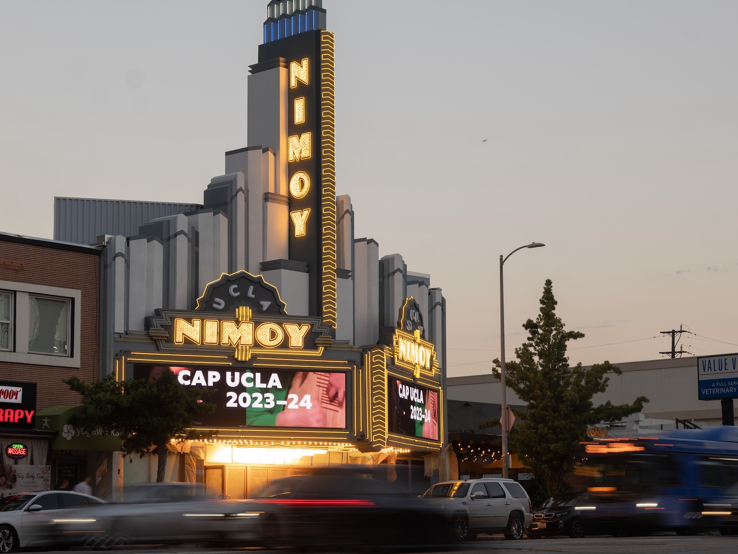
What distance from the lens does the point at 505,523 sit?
31648mm

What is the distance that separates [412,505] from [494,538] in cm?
1550

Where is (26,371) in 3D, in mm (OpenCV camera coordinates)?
(-10780, 2967, 36313)

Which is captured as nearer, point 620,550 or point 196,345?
point 620,550

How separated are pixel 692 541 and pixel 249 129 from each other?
87.1 ft

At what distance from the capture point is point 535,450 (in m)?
46.9

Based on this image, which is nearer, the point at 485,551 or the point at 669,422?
the point at 485,551

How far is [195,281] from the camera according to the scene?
138 feet

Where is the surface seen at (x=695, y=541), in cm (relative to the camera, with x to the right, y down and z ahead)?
(667, 540, 2404)

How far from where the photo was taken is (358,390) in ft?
144

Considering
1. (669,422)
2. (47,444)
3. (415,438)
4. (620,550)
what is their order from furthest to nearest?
(669,422)
(415,438)
(47,444)
(620,550)

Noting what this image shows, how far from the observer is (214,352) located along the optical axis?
41001 mm

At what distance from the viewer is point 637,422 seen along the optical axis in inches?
2616

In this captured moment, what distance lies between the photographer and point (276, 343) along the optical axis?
138 ft

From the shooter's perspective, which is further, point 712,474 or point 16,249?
point 16,249

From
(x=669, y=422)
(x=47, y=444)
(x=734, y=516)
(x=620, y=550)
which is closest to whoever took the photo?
(x=620, y=550)

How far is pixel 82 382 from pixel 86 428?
4.52 ft

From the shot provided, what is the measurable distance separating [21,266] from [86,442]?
597 centimetres

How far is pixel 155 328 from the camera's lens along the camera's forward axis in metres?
39.9

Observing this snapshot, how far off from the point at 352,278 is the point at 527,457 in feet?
33.3

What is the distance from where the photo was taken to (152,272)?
40.7m

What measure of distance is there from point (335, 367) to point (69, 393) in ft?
33.7

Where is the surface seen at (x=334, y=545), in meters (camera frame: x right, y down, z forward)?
(-0.52, 4.05, 17.63)
